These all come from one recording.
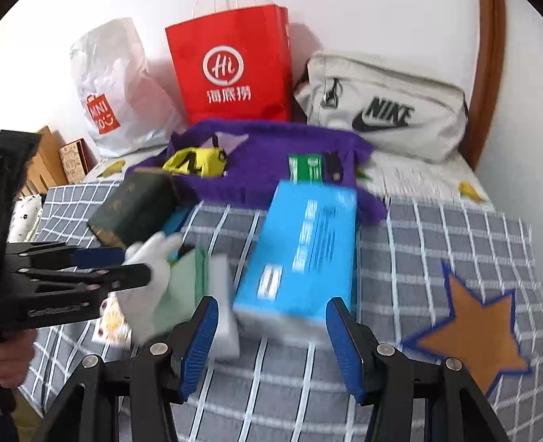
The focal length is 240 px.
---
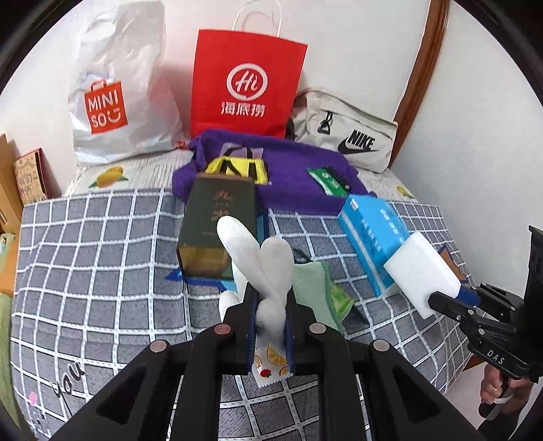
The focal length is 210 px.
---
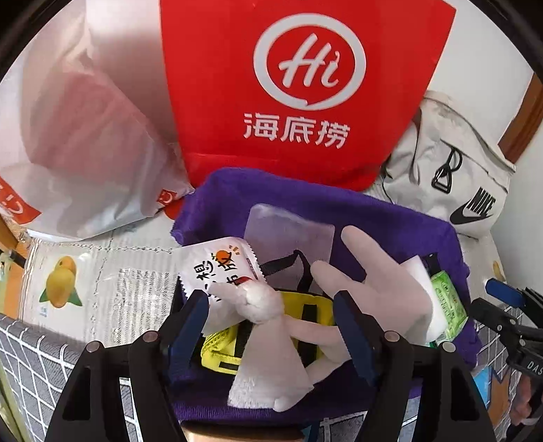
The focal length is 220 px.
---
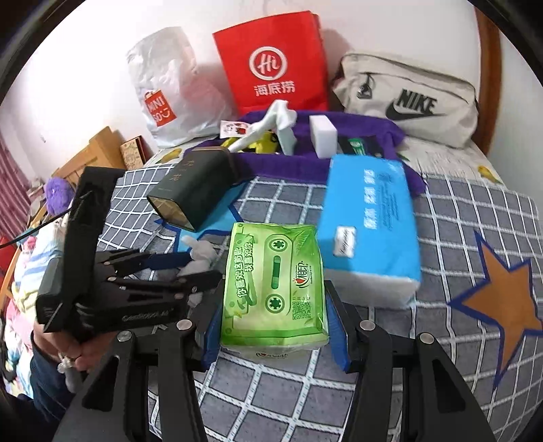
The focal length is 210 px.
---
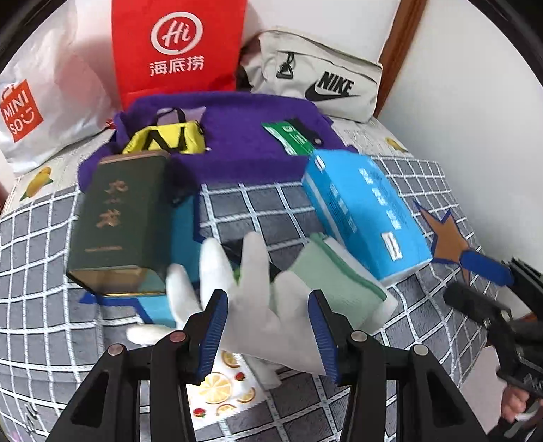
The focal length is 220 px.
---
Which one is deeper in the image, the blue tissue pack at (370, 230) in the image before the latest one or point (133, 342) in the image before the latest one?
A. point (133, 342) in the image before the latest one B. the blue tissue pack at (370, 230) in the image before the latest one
B.
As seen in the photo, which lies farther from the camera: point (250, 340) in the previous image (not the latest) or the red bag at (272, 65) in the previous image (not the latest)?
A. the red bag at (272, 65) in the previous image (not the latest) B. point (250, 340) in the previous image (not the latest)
A.
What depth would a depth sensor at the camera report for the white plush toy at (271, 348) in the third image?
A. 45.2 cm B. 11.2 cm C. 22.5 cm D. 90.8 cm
B.
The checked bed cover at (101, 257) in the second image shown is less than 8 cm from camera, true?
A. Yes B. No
B.
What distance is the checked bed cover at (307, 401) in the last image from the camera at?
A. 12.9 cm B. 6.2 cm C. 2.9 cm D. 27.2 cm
A.
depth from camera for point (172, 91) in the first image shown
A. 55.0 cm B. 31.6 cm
A.
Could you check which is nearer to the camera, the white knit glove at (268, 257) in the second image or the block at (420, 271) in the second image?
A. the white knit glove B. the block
A.
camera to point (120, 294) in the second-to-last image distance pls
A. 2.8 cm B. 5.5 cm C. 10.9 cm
C.
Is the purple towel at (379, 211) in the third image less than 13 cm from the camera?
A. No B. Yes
A.
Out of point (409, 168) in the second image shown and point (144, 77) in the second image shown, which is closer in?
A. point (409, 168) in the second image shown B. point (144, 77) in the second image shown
B.
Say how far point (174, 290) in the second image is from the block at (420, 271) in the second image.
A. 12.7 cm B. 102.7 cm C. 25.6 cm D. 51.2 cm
C.
